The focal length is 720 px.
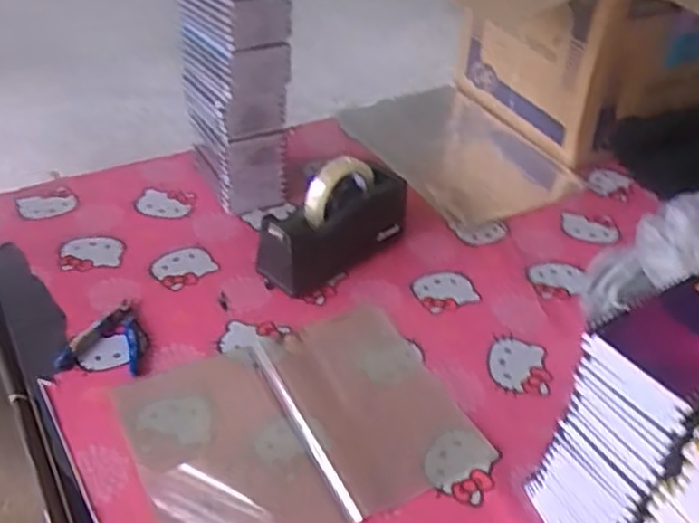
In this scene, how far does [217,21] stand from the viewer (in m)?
0.928

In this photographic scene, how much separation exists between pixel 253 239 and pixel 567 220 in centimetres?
45.2

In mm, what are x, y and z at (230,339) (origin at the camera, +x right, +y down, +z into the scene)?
(-138, 91, 839)

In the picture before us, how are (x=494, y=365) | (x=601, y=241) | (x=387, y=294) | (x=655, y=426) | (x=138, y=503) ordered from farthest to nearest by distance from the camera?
1. (x=601, y=241)
2. (x=387, y=294)
3. (x=494, y=365)
4. (x=138, y=503)
5. (x=655, y=426)

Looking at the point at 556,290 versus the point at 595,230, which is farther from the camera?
the point at 595,230

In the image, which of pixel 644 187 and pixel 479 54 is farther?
pixel 479 54

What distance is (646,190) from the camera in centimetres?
118.5

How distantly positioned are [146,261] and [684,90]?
0.903 m

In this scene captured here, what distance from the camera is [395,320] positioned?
884 millimetres

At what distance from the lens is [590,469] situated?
0.574 meters

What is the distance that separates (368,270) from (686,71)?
25.99 inches

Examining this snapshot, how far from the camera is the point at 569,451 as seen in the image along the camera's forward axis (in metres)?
0.592

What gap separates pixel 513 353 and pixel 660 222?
0.766 feet

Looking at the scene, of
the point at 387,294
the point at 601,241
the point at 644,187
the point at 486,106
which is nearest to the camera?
the point at 387,294

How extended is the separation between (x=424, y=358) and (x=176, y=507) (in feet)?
1.041

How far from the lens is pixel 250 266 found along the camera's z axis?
936 millimetres

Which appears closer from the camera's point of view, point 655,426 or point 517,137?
point 655,426

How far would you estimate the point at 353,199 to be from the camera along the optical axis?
0.934 m

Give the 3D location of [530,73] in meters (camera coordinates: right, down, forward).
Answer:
(0.303, -0.313, 1.226)

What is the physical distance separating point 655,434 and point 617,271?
38.6cm

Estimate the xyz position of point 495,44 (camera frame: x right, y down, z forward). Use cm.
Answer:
(26.3, -38.8, 131.9)

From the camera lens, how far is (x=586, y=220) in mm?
1051

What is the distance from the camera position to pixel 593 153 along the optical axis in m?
1.199
